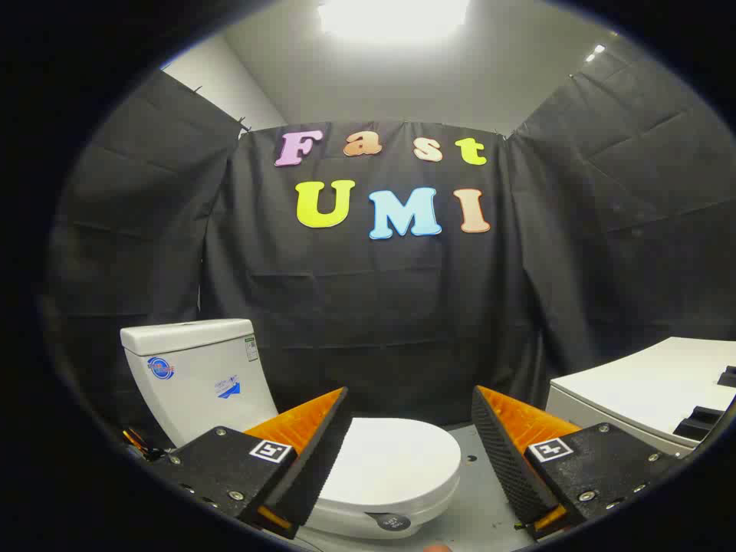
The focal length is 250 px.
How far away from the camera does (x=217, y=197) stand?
1.36 meters

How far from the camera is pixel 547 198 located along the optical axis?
98.7 centimetres

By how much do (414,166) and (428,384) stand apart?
4.924ft

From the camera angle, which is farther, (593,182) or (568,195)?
(568,195)

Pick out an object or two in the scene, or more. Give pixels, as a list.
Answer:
- white ceramic cistern (200, 376)
- white flat-topped cabinet (656, 387)
- grey floor (484, 514)
- glossy white oval toilet lid (392, 464)

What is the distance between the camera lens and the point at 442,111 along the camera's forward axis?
1.87m

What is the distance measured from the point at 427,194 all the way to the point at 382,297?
762 millimetres

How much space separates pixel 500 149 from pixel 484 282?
1207mm

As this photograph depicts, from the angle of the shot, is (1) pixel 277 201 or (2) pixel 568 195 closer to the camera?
(2) pixel 568 195

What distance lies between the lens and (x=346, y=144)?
1.62 metres

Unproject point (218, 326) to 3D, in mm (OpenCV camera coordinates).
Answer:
(-341, 122, 482)

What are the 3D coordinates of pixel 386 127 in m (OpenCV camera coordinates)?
(0.071, -1.319, 1.633)

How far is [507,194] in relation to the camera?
133.0 cm

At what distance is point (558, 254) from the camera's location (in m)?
0.88

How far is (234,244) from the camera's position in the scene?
1.31 m

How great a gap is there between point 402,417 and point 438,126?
2272 mm

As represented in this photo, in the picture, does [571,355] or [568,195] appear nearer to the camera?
[571,355]

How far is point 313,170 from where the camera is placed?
1547mm
